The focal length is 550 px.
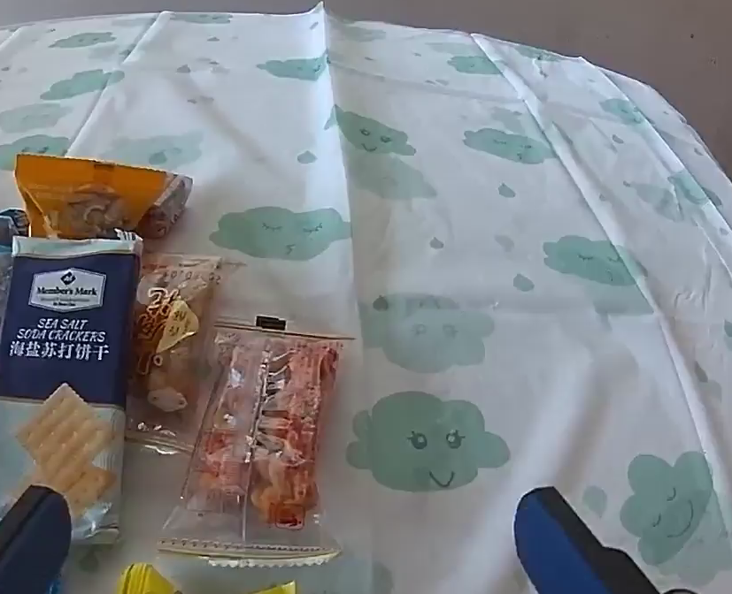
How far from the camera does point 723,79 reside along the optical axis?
119.3 centimetres

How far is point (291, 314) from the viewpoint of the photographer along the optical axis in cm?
24.2

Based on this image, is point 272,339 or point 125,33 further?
point 125,33

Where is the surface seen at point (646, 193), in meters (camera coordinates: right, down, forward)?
(0.221, -0.082, 0.380)

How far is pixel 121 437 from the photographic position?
0.168m

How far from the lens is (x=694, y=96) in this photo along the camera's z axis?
4.066ft

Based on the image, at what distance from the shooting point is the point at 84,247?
192mm

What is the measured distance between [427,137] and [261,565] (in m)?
0.302

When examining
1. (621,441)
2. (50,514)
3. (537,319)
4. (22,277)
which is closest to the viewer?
(50,514)

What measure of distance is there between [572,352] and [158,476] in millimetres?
196

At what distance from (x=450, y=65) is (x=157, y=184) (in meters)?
0.340

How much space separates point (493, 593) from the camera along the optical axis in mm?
171

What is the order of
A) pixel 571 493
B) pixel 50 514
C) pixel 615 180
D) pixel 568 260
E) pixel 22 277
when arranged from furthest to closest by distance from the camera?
pixel 615 180 > pixel 568 260 > pixel 571 493 > pixel 22 277 > pixel 50 514

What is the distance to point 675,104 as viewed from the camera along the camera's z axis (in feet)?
4.135

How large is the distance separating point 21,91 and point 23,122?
0.201 feet

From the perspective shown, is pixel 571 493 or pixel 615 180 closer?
pixel 571 493

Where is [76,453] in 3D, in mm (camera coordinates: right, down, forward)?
(-95, 52, 157)

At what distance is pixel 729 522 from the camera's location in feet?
0.658

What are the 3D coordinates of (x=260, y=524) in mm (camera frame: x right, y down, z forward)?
(-32, 73, 161)

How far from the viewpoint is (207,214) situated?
281 mm

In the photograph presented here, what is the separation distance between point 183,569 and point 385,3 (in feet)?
3.925
